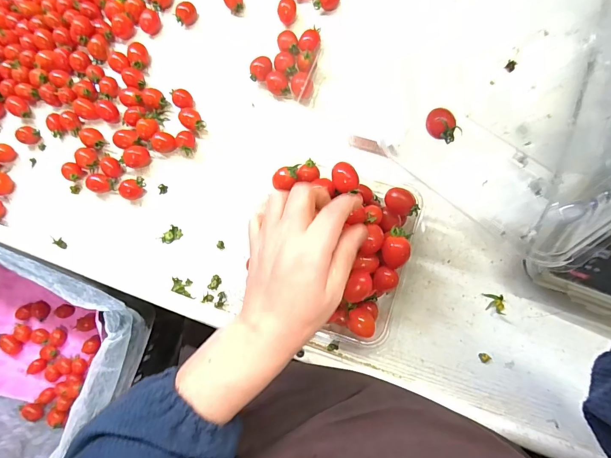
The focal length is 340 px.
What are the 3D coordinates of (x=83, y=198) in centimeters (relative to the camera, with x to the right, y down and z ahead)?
(-29.2, -4.0, 43.9)

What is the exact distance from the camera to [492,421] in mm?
340

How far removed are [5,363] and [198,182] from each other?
1.655ft

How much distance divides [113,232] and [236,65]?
0.272 metres

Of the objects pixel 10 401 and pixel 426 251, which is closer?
pixel 426 251

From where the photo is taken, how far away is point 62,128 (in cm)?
44.8

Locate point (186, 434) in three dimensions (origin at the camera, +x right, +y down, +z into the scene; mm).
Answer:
(-82, 142, 232)

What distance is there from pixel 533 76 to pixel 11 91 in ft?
1.981

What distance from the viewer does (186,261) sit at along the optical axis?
409mm

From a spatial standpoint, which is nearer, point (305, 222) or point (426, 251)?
point (305, 222)

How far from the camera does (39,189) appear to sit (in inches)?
17.61

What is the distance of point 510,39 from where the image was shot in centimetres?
23.5

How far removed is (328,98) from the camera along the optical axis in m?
0.424

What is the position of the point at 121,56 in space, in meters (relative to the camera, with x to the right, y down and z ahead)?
(-0.244, -0.227, 0.444)

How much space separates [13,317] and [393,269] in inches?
26.34

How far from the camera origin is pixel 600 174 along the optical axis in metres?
0.239

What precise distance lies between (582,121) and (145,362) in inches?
23.22

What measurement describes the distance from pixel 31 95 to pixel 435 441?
0.617m

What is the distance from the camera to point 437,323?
373 millimetres

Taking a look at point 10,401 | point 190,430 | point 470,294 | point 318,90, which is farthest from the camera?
point 10,401

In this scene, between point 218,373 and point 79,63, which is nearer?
point 218,373

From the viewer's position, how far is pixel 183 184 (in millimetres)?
428

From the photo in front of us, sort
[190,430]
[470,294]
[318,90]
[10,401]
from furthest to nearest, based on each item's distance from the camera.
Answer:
[10,401], [318,90], [470,294], [190,430]
